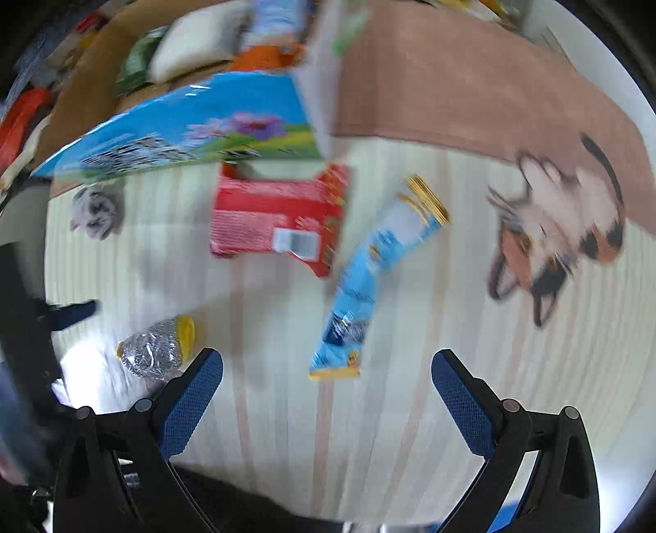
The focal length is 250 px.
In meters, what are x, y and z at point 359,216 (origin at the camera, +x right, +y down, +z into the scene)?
(0.024, -0.046, 0.187)

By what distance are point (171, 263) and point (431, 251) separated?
232 mm

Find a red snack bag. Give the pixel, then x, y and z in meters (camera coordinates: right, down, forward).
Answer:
(279, 222), at (-0.036, -0.041, 0.184)

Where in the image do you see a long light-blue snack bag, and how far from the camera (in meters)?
(369, 283), 0.186 meters

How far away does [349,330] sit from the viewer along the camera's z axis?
189 millimetres

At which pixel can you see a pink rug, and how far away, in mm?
(451,82), 165 mm

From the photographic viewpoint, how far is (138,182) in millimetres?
207

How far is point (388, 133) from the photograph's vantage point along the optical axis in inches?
7.02

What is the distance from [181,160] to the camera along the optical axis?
0.604 ft

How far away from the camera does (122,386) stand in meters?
0.24

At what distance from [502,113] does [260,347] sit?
32.0 centimetres

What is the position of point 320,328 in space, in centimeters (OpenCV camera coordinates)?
(-0.6, 4.0, 19.9)

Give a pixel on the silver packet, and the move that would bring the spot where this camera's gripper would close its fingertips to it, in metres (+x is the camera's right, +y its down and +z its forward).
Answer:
(156, 349), offset (-0.159, 0.030, 0.060)

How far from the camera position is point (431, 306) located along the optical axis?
0.19 m

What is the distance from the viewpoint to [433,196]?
179 mm

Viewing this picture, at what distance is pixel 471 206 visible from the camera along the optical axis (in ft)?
0.58

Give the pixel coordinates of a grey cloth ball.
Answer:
(96, 211)

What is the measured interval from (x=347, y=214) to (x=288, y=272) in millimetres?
65

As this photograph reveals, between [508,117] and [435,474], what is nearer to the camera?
[508,117]

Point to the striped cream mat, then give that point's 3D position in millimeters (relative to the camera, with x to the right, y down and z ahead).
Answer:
[410, 369], at (70, 77, 194)

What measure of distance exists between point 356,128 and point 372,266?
0.11 m
